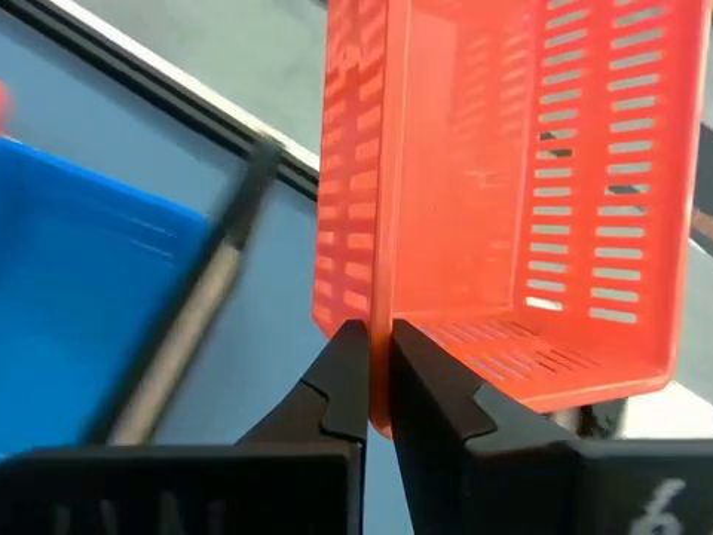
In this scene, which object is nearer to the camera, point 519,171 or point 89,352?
point 519,171

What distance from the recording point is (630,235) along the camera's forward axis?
181mm

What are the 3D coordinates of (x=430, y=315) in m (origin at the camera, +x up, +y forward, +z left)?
(-0.019, 0.203, -0.029)

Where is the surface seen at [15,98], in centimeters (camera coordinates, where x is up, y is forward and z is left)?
(12.0, 35.0, 24.3)

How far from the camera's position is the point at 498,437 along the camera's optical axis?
0.063 meters

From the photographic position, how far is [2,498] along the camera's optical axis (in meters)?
0.040

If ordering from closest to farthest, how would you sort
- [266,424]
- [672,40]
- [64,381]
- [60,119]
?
[266,424], [672,40], [64,381], [60,119]

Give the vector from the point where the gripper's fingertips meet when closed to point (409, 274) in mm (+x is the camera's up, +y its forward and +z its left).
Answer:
(17, 90, -14)

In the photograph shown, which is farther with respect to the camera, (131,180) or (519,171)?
(131,180)

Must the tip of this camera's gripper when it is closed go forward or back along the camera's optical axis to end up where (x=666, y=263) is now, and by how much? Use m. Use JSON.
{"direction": "forward", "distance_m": 0.062}

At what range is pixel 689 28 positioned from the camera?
0.166 metres

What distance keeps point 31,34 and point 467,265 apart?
37.5cm

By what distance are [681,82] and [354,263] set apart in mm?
131

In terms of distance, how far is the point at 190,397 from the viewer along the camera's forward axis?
12.53 inches

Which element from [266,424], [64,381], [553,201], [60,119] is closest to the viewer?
[266,424]

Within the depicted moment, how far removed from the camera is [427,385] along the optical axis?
7.8 cm

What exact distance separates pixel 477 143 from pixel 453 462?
163 millimetres

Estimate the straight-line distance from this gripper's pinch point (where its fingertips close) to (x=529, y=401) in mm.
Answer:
53

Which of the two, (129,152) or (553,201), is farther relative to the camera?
(129,152)

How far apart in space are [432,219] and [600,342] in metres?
0.076

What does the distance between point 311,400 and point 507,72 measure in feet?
0.586

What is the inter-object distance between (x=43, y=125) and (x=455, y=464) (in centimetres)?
39.0

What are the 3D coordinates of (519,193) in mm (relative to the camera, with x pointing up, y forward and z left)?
(30, 213, -67)

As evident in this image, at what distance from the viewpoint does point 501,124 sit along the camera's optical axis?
0.682 feet

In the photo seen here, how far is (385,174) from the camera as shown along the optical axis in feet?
0.342

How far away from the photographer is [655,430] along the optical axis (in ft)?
1.338

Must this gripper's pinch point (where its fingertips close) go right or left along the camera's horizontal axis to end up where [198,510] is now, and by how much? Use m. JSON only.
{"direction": "left", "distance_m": 0.019}
